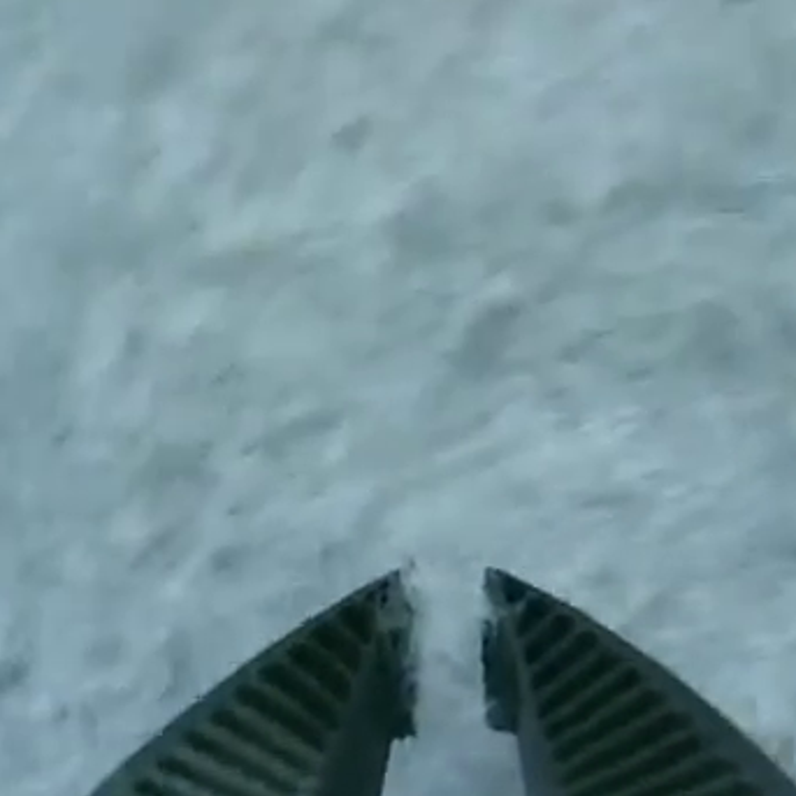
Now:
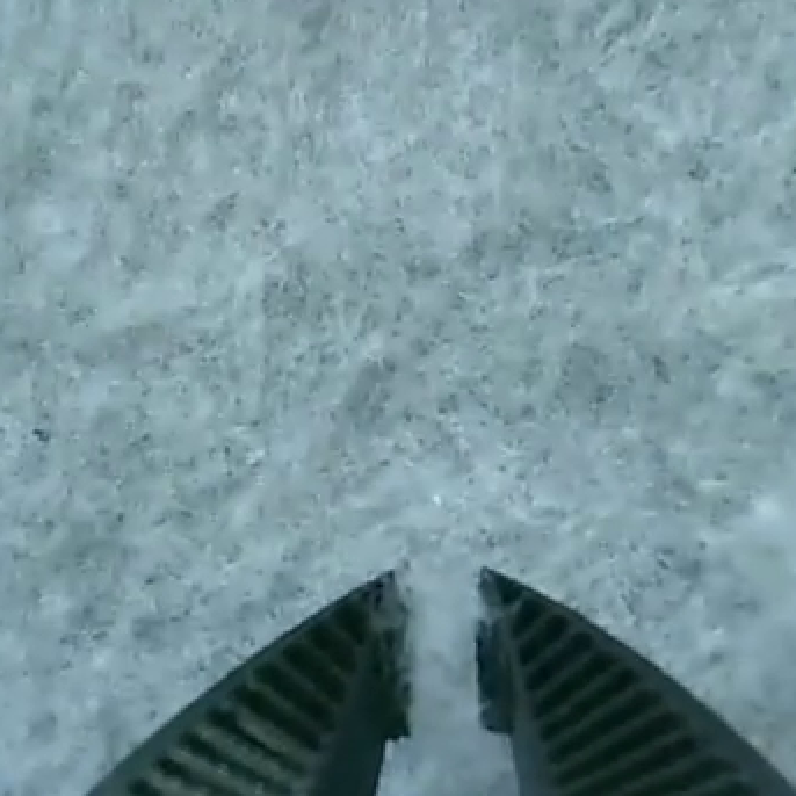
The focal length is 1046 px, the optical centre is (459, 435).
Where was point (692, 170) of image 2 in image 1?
out of view
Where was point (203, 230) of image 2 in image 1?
[329, 152]
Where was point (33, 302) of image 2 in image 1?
[141, 208]
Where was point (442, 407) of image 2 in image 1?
[559, 358]
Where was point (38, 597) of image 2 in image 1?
[115, 514]
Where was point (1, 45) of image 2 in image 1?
out of view
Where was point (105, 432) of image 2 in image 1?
[203, 352]
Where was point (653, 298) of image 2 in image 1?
out of view
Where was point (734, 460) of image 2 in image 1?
out of view
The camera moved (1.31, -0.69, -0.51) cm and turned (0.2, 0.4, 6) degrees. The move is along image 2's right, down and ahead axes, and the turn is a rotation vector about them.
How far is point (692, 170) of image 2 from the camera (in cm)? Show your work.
Match in image 1: out of view, so can't triangulate
Depth ≈ 13.0 cm
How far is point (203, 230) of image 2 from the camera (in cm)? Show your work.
Match in image 1: (329, 152)
Lens distortion: small
Without the rotation = (329, 152) rotated by (-0.2, -0.4, -6) degrees = (293, 171)
Parallax in x = 293 − 203 = 90 px
Pixels from centre = 293 − 459 = -166 px
Depth = (focal length × move right − pixels from centre × move ahead) ÷ parallax = (1046 × 1.31 − (-166) × (-0.51)) ÷ 90 = (1370.26 − 84.66) ÷ 90 = 1285.6 ÷ 90 = 14.3 cm
